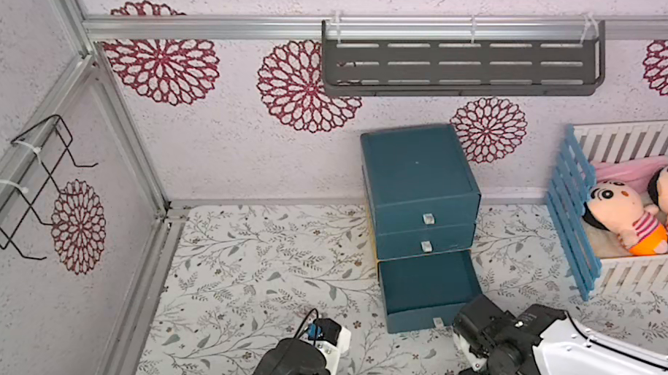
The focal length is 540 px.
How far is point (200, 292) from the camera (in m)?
1.088
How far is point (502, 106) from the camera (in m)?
1.110
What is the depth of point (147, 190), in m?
1.239
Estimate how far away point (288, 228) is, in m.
1.200
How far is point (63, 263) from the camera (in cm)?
93.5
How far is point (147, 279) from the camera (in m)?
1.134
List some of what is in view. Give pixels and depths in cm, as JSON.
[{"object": "plush doll orange shorts", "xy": [640, 227], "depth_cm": 104.3}, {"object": "pink crib blanket", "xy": [639, 171], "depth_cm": 114.8}, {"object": "blue white toy crib", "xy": [636, 206], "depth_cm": 104.5}]
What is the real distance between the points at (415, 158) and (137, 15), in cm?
54.4
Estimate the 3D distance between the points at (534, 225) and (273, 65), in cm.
63.9
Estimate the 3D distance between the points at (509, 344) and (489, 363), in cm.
10.8
